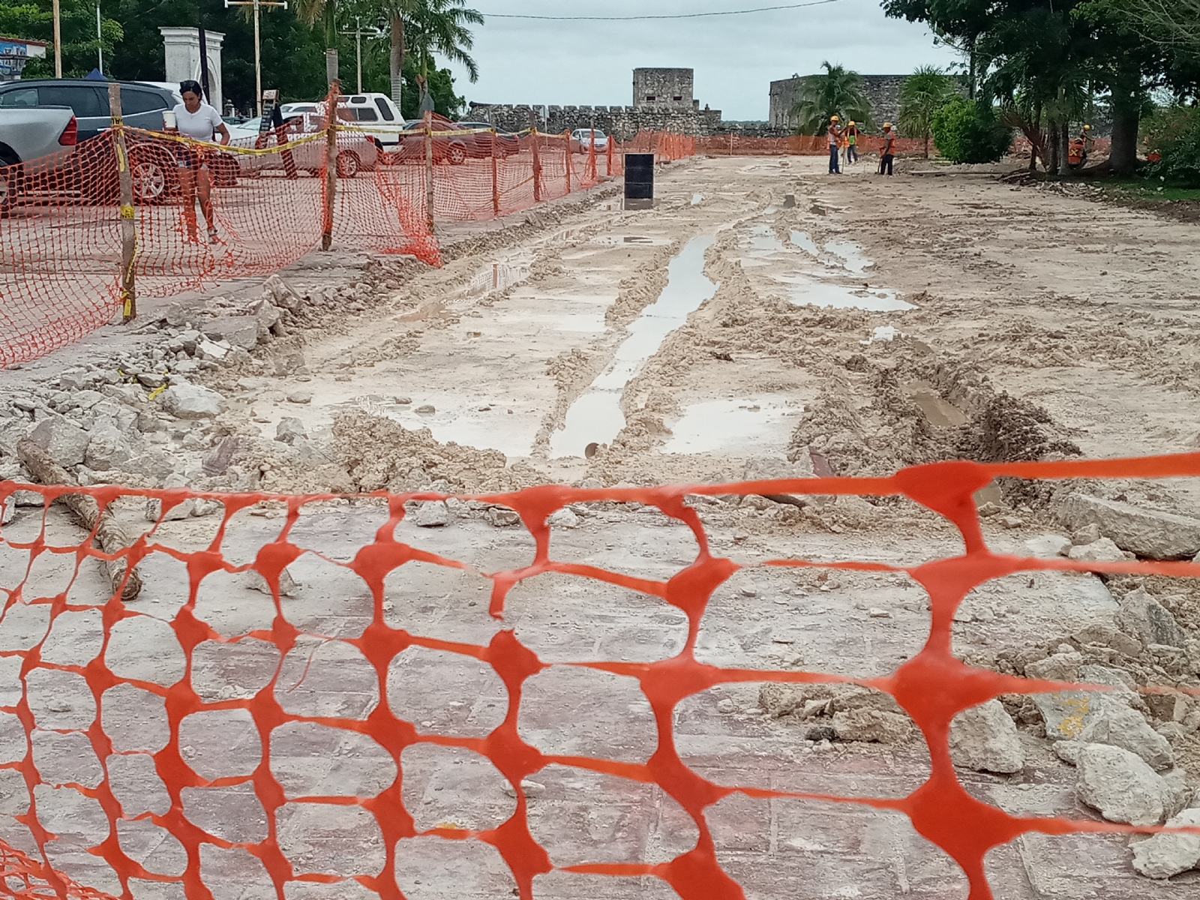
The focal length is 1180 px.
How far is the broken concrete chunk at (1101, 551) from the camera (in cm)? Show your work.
Opposite edges: (1067, 553), (1125, 553)
Physical size ≈ 22.2 cm
Size in the image = 1125 - 1067 = 58 px
Distance from the camera = focal length · physical size / size in the image = 1180 · 22.2 / 58 = 451.7 cm
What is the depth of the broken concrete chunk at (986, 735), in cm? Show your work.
Opposite edges: (948, 742), (1021, 743)
Physical size ≈ 19.7 cm
Size in the image = √((1021 - 948)² + (743 - 742)²) = 73 px
Distance from the camera = focal length · physical size / size in the image = 1180 · 19.7 / 73 = 318.4 cm
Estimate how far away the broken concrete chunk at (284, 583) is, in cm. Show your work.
Opposite edges: (242, 578), (300, 585)
Physical size ≈ 21.8 cm
Size in the image = √((300 - 242)² + (585 - 578)²) = 58 px
Distance from the camera = focal length · physical size / size in the image = 1180 · 21.8 / 58 = 443.5 cm
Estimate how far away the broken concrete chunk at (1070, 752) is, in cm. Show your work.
Opposite edges: (1052, 744), (1079, 755)
Physical size ≈ 7.8 cm
Size in the image = √((1079 - 1052)² + (755 - 744)²) = 29 px
Distance from the camera = focal length · physical size / size in the image = 1180 · 7.8 / 29 = 317.4 cm
